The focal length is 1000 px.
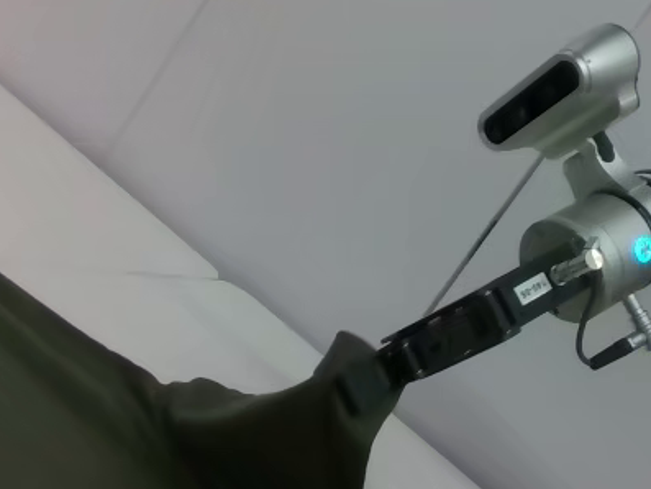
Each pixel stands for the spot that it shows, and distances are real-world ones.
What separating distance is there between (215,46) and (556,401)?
1.568 feet

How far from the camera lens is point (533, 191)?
87.6 centimetres

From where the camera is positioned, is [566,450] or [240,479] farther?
[566,450]

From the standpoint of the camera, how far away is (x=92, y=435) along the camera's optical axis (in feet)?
1.754

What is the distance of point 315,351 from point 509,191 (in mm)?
233

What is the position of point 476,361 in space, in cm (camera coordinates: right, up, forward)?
(13.5, -10.5, 88.9)

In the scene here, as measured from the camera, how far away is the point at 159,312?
0.772 m

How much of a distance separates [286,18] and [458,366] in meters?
0.375

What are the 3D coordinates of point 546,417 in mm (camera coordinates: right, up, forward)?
(192, -151, 863)

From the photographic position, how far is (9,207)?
77.9 centimetres

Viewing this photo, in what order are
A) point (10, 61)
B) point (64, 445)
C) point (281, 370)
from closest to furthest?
point (64, 445)
point (281, 370)
point (10, 61)

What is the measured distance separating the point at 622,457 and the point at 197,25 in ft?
1.898

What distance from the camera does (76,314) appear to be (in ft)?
2.220

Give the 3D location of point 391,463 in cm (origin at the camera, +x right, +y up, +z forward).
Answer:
(5.2, -17.2, 78.8)

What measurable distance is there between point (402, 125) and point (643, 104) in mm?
217

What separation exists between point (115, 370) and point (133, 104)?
19.10 inches

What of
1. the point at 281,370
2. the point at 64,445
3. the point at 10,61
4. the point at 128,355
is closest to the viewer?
the point at 64,445

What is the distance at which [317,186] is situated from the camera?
3.137 feet

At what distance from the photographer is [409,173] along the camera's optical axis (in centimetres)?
92.1

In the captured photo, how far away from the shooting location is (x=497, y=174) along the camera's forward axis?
0.889m

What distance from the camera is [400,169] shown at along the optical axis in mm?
924

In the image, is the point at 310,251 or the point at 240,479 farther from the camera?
the point at 310,251

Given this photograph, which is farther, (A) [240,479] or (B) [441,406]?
(B) [441,406]
